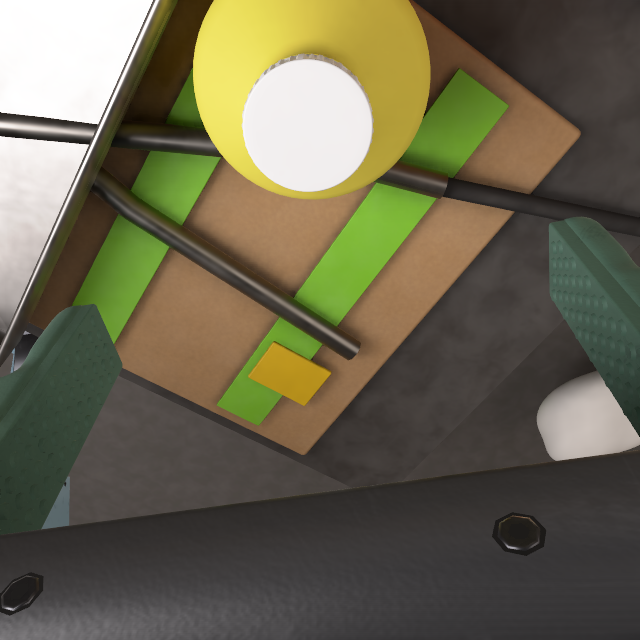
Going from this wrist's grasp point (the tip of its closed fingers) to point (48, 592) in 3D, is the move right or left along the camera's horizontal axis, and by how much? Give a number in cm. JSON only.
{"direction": "left", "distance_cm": 2.8}

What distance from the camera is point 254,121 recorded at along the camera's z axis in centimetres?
30.6

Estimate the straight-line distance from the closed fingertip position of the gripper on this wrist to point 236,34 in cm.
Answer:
26.9

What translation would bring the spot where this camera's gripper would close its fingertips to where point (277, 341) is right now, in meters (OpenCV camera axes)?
(-0.049, 0.030, 0.545)

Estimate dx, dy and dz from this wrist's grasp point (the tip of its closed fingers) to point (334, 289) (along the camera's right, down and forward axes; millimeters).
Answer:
(16, -28, 510)

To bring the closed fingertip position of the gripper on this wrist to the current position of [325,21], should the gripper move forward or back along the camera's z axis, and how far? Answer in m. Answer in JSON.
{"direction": "forward", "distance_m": 0.192}

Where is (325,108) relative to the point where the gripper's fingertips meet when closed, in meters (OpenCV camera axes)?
(0.003, -0.099, 0.150)

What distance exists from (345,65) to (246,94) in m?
0.061

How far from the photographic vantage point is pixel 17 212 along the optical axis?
1.961ft

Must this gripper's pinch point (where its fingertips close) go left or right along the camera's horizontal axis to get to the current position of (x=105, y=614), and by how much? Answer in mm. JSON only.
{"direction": "left", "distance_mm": 21}

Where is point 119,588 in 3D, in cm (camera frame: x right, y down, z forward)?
(-2.0, 2.7, 6.1)

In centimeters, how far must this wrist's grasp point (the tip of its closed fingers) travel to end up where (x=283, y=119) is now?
18.1

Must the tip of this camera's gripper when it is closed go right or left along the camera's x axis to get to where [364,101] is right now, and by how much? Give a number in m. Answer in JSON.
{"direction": "right", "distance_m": 0.022}

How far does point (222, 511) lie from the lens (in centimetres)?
6.7

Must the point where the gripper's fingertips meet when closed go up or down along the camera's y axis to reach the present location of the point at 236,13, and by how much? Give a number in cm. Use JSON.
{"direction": "up", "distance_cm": 17.7}

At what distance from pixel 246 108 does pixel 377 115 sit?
9.8 cm

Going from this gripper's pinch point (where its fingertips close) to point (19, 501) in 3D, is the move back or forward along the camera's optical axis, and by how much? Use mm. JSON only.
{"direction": "back", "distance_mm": 41}

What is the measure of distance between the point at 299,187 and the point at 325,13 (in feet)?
0.351

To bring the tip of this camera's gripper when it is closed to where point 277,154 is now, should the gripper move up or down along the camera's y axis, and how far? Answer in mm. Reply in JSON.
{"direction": "up", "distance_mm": 80}

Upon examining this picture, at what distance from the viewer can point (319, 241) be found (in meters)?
0.642
